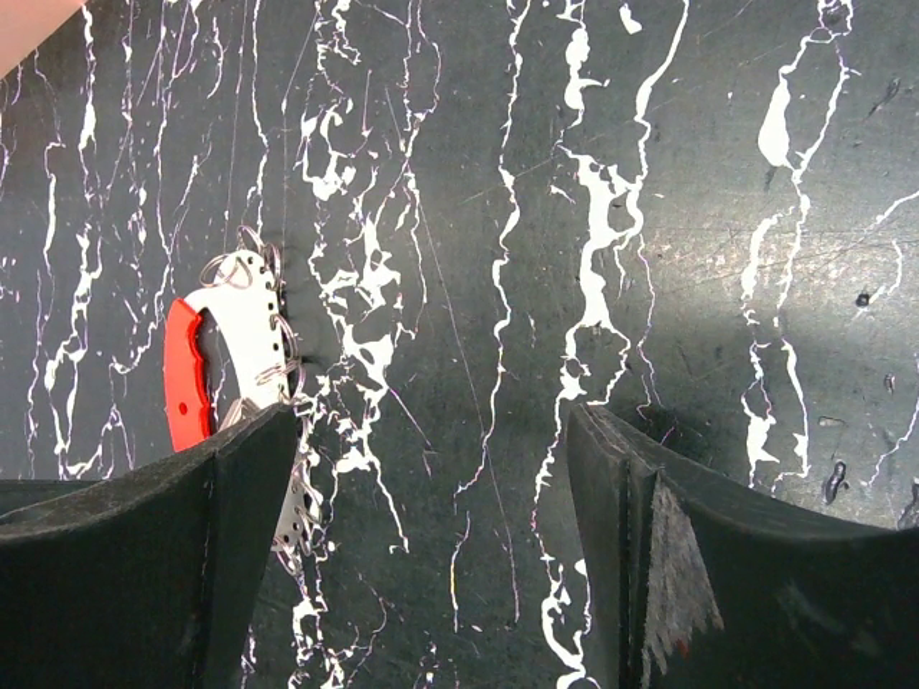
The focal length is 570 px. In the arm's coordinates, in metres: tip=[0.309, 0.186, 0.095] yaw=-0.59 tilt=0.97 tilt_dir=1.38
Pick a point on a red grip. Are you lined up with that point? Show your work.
Red grip: at (183, 365)
Going straight down, the gripper lands at: (534, 390)
Error right in the picture ≈ -0.196 m
Error up in the picture ≈ 0.006 m
Picture right, in the arm's axes = (cos(yaw), sin(yaw)) = (cos(-0.59), sin(-0.59)) = (0.831, -0.556)
Picture up, in the arm's axes = (-sin(yaw), cos(yaw)) = (0.556, 0.831)
Move = error right · picture right + error up · picture up = -0.196 · (0.831, -0.556) + 0.006 · (0.556, 0.831) = (-0.160, 0.114) m
New position = tip + move = (0.309, 0.186) + (-0.160, 0.114) = (0.149, 0.300) m
Distance to move = √((-0.160)² + 0.114²) = 0.196 m
Lined up (within 0.02 m)? 0.196 ≥ 0.02, so no
